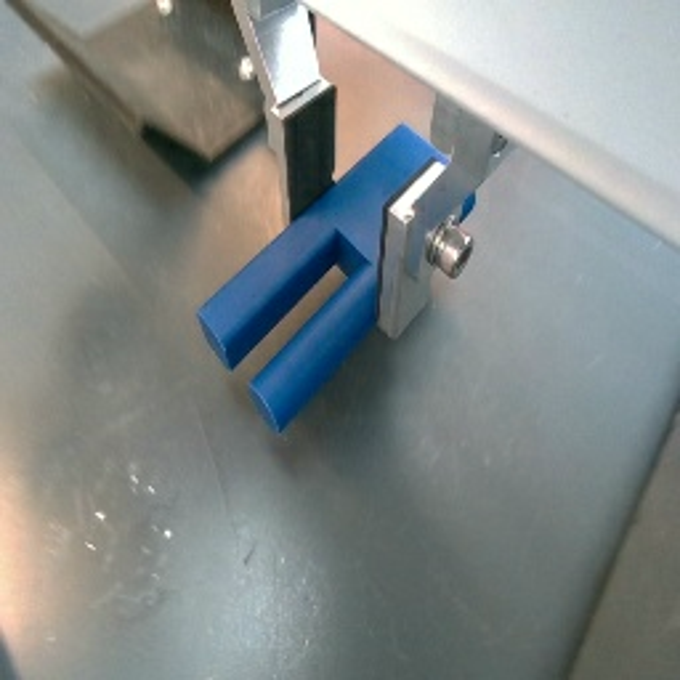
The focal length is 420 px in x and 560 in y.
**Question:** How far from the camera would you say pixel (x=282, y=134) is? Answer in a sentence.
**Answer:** I'd say 5.0 inches.

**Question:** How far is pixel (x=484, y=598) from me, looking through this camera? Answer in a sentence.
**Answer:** That's 5.1 inches.

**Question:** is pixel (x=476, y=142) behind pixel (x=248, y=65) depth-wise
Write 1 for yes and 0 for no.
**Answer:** 0

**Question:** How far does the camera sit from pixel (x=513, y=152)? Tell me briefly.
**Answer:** 8.5 inches or so.

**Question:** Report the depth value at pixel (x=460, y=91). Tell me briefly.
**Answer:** About 2.7 inches from the camera.

